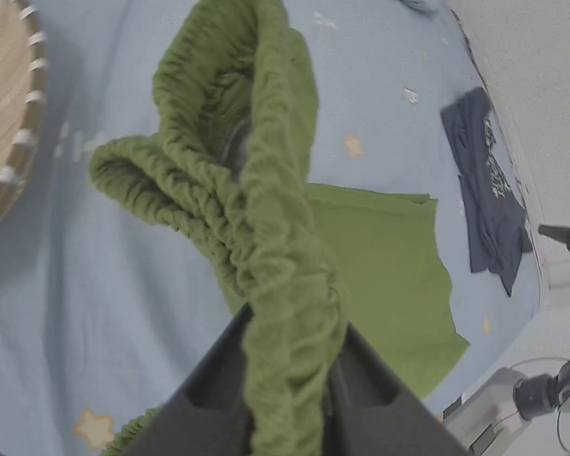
The distance from the camera to the spot at (408, 53) is 0.528 m.
Of the spot at (358, 5) and the spot at (537, 50), the camera is farther from the spot at (537, 50).
From the camera's viewpoint, the farther of the spot at (424, 107) and the spot at (434, 313) is the spot at (424, 107).
